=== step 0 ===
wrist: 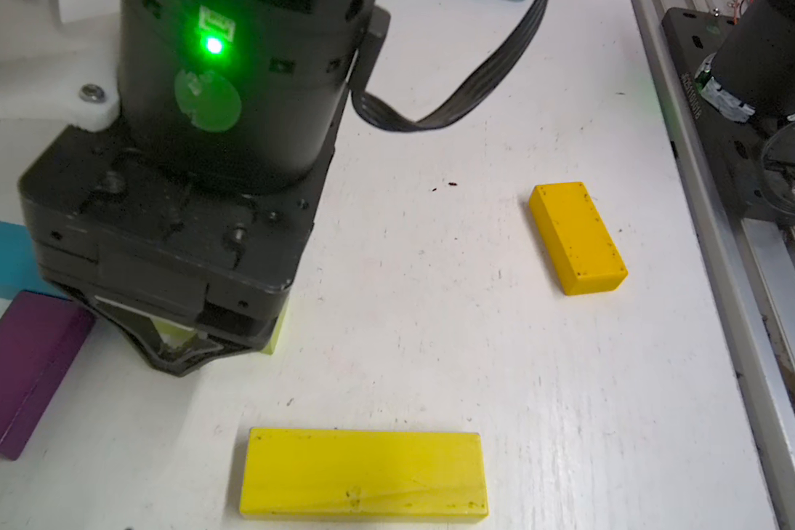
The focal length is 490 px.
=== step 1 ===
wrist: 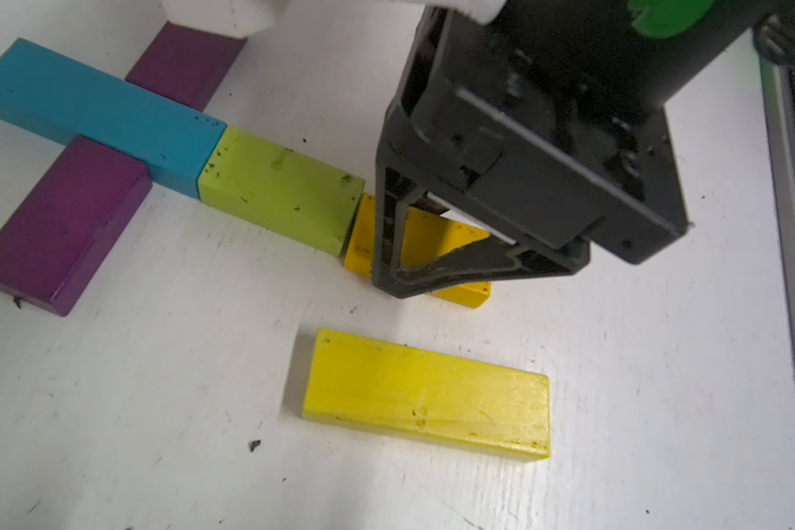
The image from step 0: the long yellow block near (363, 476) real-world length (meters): 0.090
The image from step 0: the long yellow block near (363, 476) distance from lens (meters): 0.182
